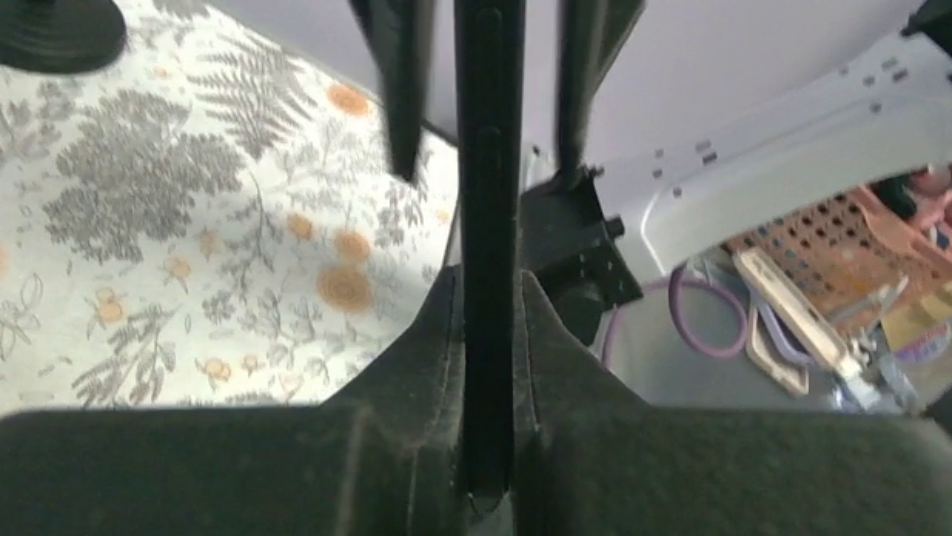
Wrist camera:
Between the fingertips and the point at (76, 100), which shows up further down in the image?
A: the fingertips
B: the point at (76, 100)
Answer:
A
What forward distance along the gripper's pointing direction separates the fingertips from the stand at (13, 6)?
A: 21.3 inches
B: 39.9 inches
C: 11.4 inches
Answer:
C
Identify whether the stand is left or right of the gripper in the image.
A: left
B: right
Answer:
A
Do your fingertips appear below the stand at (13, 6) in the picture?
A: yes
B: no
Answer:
A
